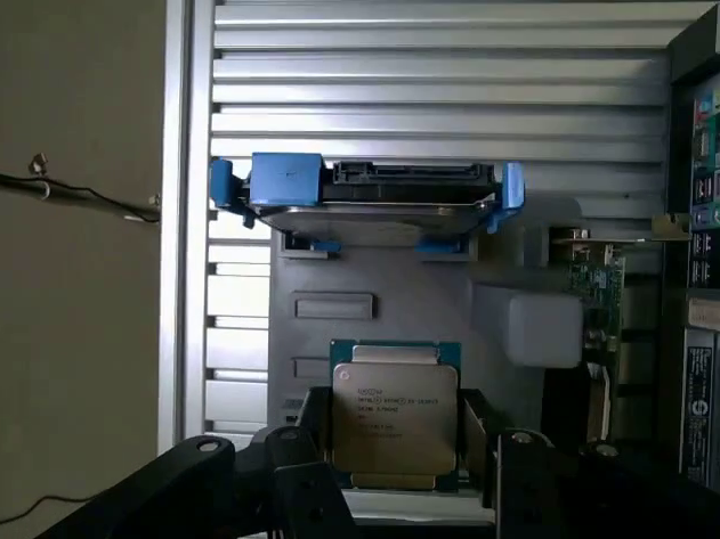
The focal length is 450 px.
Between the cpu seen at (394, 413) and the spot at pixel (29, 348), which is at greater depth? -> spot at pixel (29, 348)
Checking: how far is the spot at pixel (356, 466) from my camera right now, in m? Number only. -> 0.135
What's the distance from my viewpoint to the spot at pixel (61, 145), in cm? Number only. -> 123.1
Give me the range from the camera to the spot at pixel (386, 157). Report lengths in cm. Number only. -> 32.3
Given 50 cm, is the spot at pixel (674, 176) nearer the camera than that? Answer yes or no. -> yes
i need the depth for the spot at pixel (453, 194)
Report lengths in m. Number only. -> 0.167
